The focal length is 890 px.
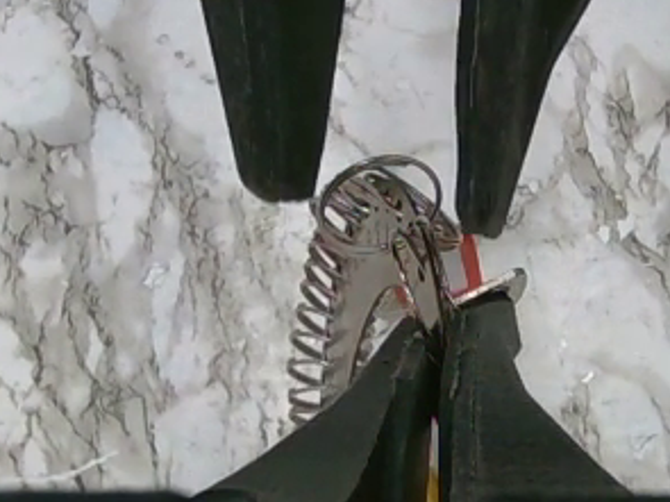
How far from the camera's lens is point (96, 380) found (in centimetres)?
36.3

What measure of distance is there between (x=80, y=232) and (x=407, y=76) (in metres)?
0.160

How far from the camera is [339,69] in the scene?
42.2 cm

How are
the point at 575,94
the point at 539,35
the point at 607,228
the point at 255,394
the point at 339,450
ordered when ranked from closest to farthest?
the point at 339,450, the point at 539,35, the point at 255,394, the point at 607,228, the point at 575,94

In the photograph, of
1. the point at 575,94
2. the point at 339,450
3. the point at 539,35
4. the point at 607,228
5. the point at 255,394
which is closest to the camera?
the point at 339,450

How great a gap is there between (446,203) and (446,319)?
0.826 feet

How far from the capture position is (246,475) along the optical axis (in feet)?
0.287

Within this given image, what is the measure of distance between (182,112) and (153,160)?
27mm

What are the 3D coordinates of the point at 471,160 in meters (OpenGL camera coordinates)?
(0.018, 0.012, -0.118)

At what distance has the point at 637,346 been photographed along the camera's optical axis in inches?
14.05

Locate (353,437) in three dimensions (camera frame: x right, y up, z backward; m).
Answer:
(0.002, -0.019, -0.094)

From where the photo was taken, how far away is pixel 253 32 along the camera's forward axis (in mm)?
118

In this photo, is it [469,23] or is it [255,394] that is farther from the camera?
[255,394]

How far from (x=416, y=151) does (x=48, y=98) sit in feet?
0.542

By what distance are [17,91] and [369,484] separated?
38.2 centimetres

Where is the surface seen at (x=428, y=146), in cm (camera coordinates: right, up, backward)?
(4.3, 4.7, -40.3)

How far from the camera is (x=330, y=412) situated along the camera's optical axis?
10.2 centimetres

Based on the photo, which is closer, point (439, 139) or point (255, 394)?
point (255, 394)

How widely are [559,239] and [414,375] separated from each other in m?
0.281

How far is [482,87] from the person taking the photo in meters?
0.112

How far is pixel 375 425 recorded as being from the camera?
96 mm

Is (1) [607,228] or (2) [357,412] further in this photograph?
(1) [607,228]

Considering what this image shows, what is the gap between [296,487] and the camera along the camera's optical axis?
81mm
